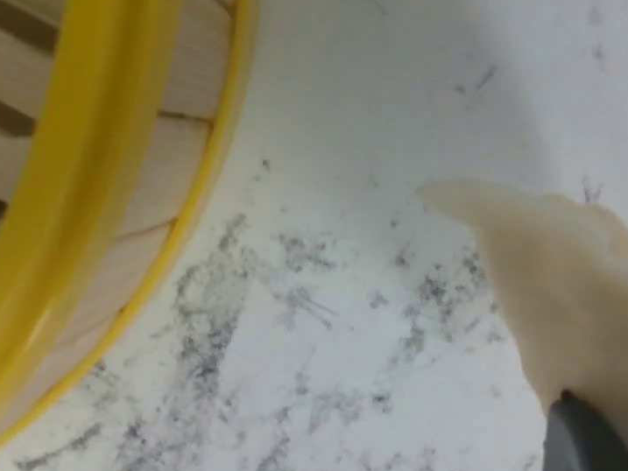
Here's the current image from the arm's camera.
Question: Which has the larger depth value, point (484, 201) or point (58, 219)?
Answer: Point (484, 201).

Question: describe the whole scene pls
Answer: The camera is looking at a white surface covered in dark scuffs and smudges. Part of a round container with a yellow rim and pale wooden slats fills the left side. A blurry cream object with a pointed tip comes in from the right, with a dark gripper part at the bottom right corner.

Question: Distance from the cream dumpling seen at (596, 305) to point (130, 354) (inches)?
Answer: 3.5 inches.

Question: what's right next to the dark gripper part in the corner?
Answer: the cream pointed object

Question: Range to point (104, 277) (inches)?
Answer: 4.3 inches.

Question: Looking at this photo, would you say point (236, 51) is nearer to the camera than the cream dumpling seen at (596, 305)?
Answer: No.

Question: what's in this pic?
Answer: A close-up of a scuffed white surface with a round yellow-rimmed, wood-slatted container on the left and a cream, pointed soft-looking object on the right.

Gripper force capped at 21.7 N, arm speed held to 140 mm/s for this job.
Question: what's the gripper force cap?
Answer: The gripper force is capped at 21.7 N.

